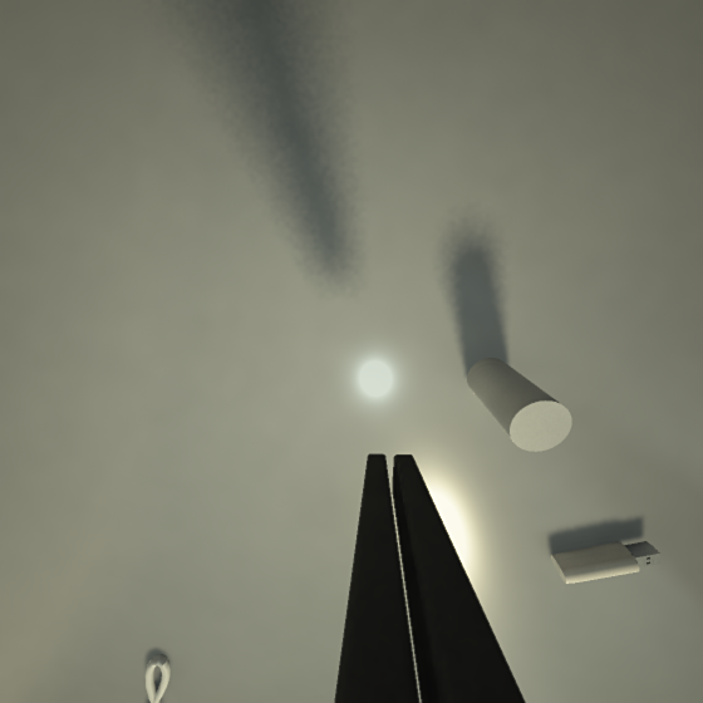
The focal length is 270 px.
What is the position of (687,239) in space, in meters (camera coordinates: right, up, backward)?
(0.126, 0.042, -0.103)

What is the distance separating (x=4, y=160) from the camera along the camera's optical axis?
4.11 inches

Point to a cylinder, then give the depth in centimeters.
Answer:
[519, 406], 8.7 centimeters

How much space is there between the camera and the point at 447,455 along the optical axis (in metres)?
0.138

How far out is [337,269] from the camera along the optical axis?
11.2 cm

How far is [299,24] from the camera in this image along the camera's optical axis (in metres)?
0.088

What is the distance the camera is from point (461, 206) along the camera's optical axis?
102mm

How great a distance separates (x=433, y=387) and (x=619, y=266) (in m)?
0.085

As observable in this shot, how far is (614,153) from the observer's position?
0.312 feet

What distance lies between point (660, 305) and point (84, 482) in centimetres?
29.6

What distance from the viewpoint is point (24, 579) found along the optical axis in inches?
7.32

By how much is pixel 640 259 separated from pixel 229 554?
0.838ft

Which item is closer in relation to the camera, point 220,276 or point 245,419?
point 220,276

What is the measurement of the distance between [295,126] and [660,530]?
0.263 metres

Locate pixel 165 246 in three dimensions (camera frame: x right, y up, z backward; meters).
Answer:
(-0.076, 0.043, -0.112)

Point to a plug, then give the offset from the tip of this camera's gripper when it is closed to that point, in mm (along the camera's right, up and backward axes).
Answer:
[604, 561], offset (121, -73, -58)

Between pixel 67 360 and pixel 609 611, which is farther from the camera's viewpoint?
pixel 609 611

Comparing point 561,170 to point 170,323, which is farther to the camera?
point 170,323

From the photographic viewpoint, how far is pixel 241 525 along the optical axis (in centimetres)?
16.1
